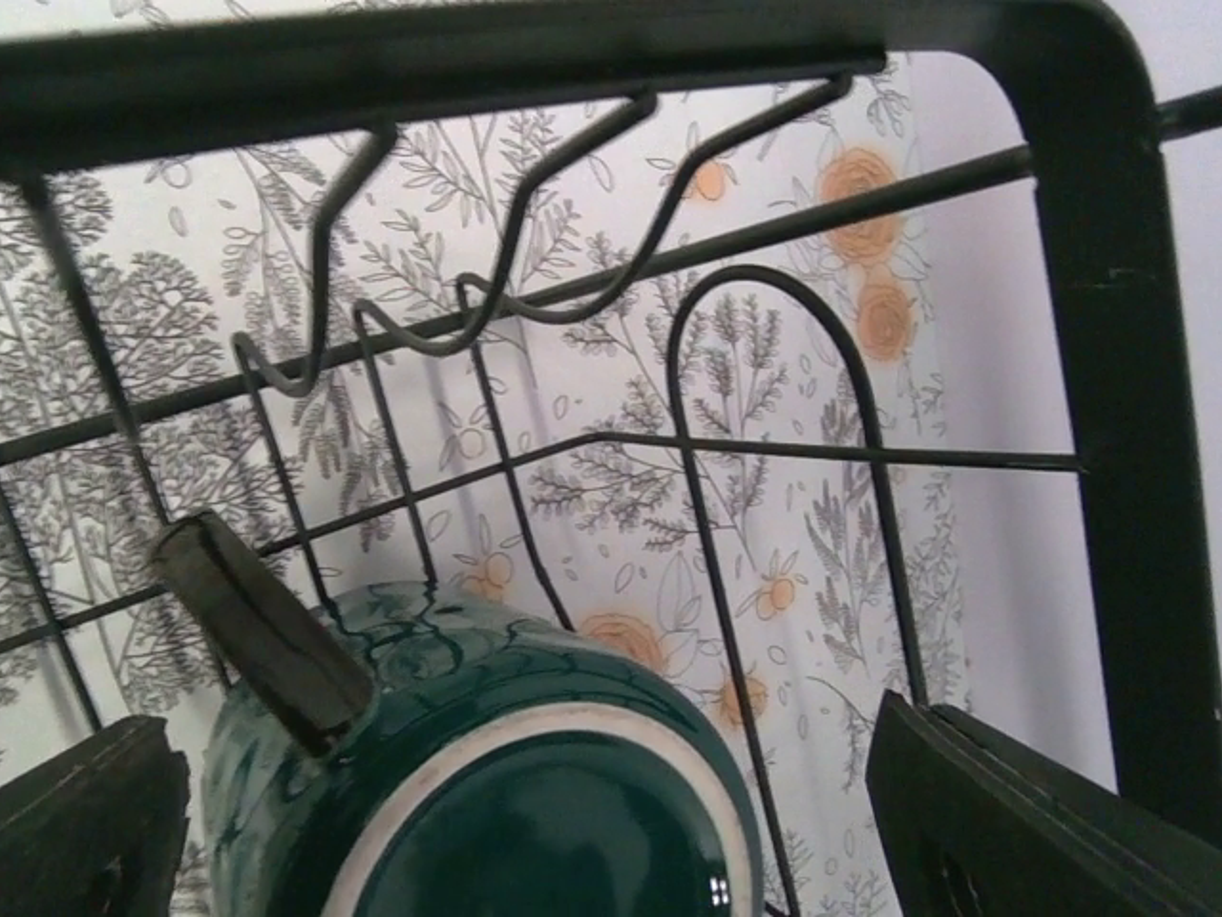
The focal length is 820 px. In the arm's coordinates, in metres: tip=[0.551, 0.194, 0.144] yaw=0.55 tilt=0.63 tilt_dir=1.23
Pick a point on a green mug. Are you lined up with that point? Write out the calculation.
Green mug: at (461, 768)
Spot straight below the gripper: (468, 698)
Offset right in the image ≈ -0.003 m
Offset up in the image ≈ -0.009 m
Image right, in the arm's axes = (cos(yaw), sin(yaw)) = (cos(0.55), sin(0.55)) = (0.853, 0.523)
Image up, in the arm's axes = (-sin(yaw), cos(yaw)) = (-0.523, 0.853)
Move = offset right * image right + offset up * image up = -0.003 * (0.853, 0.523) + (-0.009) * (-0.523, 0.853) = (0.002, -0.009) m
Target = tip + move = (0.551, 0.194) + (0.002, -0.009) = (0.553, 0.185) m
Distance to move = sqrt(0.002^2 + (-0.009)^2) = 0.009 m
Lined up (within 0.02 m)? 0.009 < 0.02, so yes
